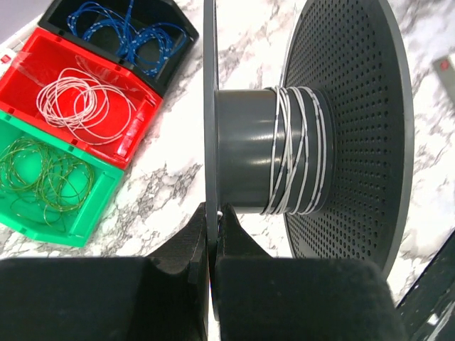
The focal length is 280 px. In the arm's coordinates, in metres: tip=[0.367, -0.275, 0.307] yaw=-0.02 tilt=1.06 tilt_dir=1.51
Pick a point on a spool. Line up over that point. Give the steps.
Spool: pixel (346, 55)
Going straight down, the gripper lands at: (217, 209)
Error right in the picture ~ 0.060 m
Error up in the picture ~ 0.071 m
Picture right, in the arm's axes = (cos(yaw), sin(yaw)) = (cos(-0.02), sin(-0.02)) = (1.000, -0.020)
Picture up, in the arm's axes = (-sin(yaw), cos(yaw)) = (0.020, 1.000)
Move = error right * picture right + error up * picture up = 0.060 * (1.000, -0.020) + 0.071 * (0.020, 1.000) = (0.061, 0.070) m
New position = tip + move = (0.367, -0.275) + (0.061, 0.070) = (0.428, -0.205) m
Length of the move = sqrt(0.061**2 + 0.070**2) = 0.093 m
Lined up to begin with (within 0.02 m)? 0.093 >= 0.02, so no
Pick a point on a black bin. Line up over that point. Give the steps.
Black bin: pixel (149, 12)
Going straight down, the gripper lands at: (217, 209)
Error right in the picture ~ -0.098 m
Error up in the picture ~ 0.312 m
Picture right, in the arm's axes = (cos(yaw), sin(yaw)) = (cos(-0.02), sin(-0.02)) = (1.000, -0.020)
Picture up, in the arm's axes = (-sin(yaw), cos(yaw)) = (0.020, 1.000)
Move = error right * picture right + error up * picture up = -0.098 * (1.000, -0.020) + 0.312 * (0.020, 1.000) = (-0.092, 0.314) m
New position = tip + move = (0.367, -0.275) + (-0.092, 0.314) = (0.275, 0.039) m
Length of the move = sqrt((-0.092)**2 + 0.314**2) = 0.327 m
Lined up to begin with (within 0.02 m)? 0.327 >= 0.02, so no
